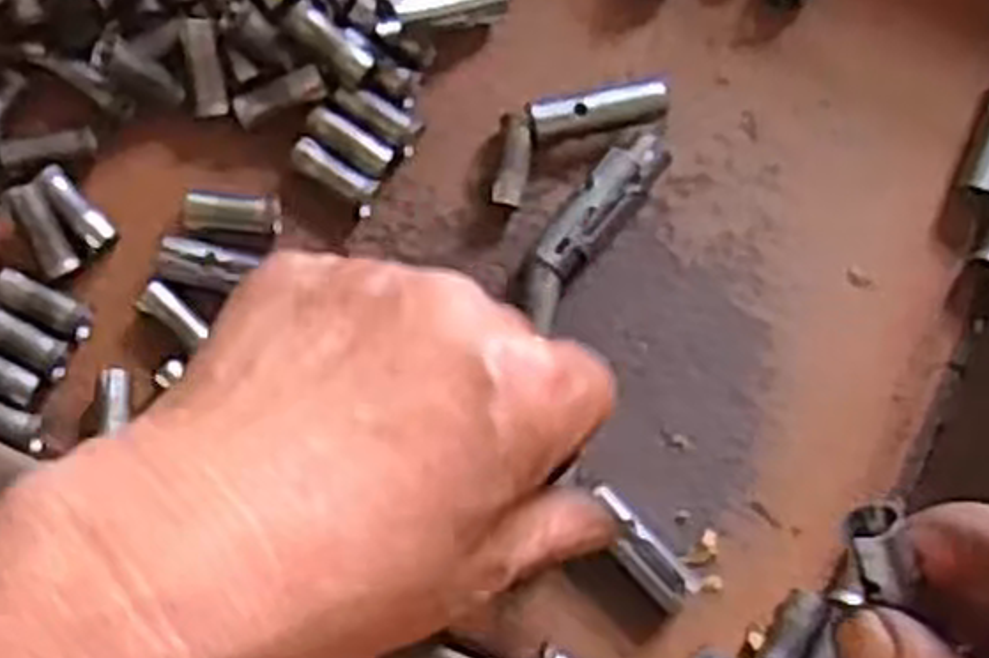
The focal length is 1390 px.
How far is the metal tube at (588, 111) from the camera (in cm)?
37.1
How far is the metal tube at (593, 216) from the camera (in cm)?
36.7
